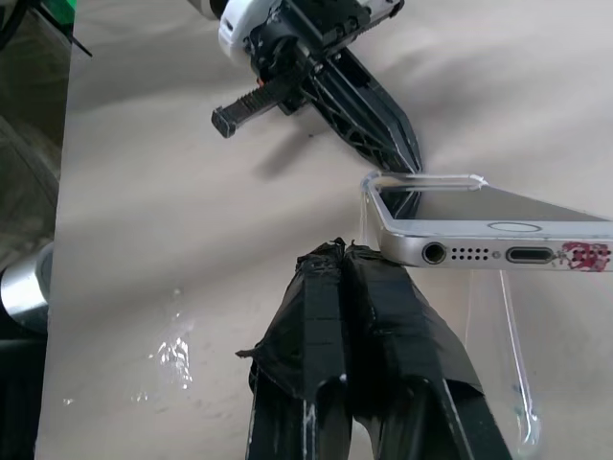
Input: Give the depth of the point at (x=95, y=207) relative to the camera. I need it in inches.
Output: approximately 8.4 inches
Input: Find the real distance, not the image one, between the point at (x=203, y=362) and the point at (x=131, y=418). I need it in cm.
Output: approximately 3.6 centimetres
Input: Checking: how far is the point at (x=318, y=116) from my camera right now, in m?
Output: approximately 0.219 metres
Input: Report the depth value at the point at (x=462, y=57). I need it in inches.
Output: approximately 8.7 inches
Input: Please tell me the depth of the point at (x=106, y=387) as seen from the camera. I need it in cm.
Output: approximately 16.5 centimetres
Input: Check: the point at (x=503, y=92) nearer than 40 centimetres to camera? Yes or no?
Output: yes
